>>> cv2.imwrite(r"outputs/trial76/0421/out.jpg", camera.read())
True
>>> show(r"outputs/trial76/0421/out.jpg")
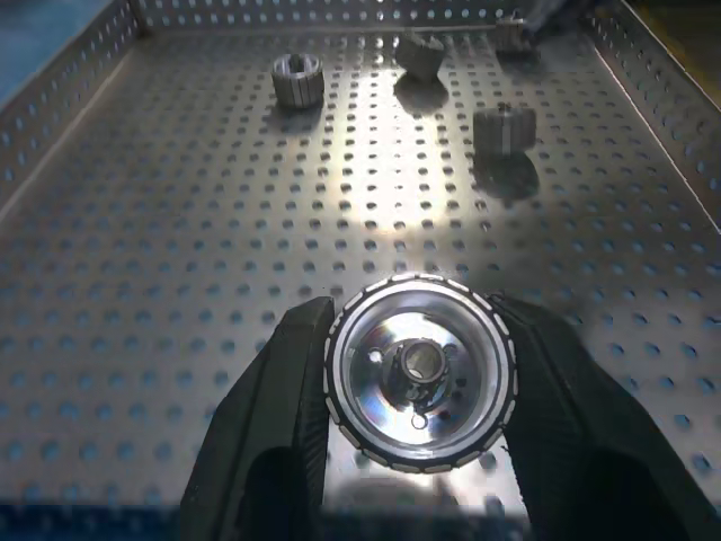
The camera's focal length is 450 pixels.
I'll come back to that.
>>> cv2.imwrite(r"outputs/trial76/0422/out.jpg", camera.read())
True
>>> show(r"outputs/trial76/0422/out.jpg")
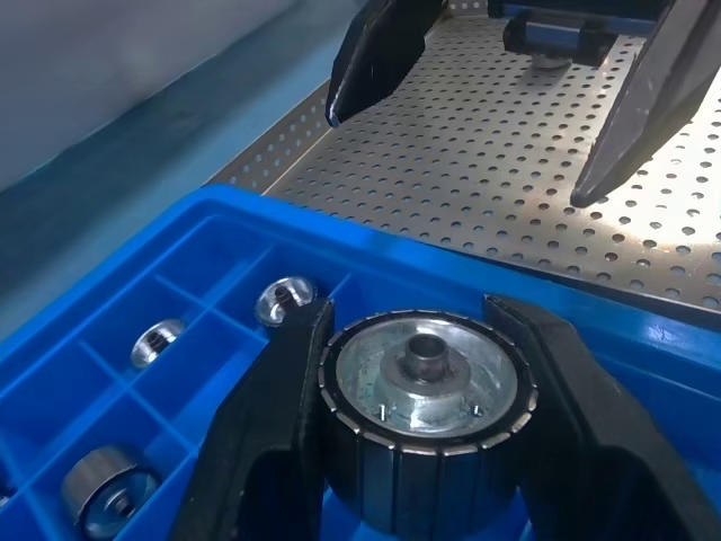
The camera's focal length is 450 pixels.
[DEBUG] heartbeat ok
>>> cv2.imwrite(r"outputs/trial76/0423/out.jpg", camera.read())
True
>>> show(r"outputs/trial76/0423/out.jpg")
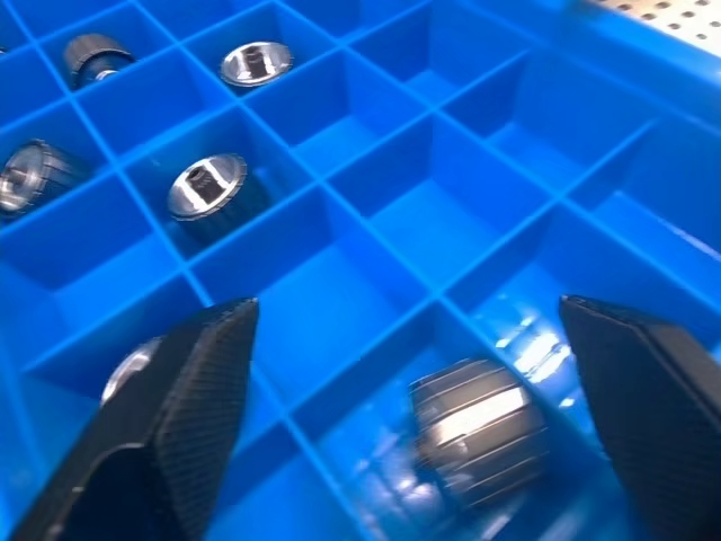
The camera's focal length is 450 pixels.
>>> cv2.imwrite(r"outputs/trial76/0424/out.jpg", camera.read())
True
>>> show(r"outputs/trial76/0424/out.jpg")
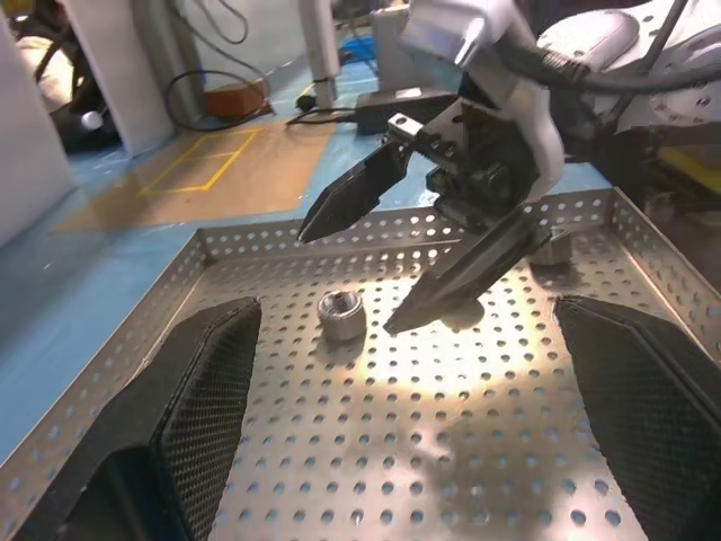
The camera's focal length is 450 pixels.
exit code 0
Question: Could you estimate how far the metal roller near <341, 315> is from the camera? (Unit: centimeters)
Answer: about 31.5 cm

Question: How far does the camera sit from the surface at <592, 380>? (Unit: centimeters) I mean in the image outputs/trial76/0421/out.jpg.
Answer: about 7.0 cm

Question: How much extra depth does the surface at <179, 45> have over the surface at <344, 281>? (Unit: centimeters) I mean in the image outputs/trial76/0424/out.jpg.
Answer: about 51.6 cm

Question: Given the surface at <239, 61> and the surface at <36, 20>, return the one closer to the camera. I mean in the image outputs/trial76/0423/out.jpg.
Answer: the surface at <239, 61>

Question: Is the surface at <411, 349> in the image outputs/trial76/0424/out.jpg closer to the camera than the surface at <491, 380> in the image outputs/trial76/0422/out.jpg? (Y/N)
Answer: N

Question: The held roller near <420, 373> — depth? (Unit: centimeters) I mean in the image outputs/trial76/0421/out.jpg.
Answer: about 8.4 cm

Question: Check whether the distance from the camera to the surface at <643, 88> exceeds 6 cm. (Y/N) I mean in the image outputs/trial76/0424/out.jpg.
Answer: Y

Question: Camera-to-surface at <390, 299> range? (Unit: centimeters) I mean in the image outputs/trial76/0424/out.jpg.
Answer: about 35.9 cm

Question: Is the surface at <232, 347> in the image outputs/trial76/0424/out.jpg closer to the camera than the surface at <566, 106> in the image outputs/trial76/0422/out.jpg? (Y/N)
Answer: Y

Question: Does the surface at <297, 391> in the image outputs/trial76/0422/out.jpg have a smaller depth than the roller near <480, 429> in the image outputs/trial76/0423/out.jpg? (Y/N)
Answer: Y

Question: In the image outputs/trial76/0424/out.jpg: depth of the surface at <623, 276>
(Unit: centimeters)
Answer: about 33.5 cm

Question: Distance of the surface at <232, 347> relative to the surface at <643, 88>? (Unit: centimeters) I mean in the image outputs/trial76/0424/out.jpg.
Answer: about 14.7 cm

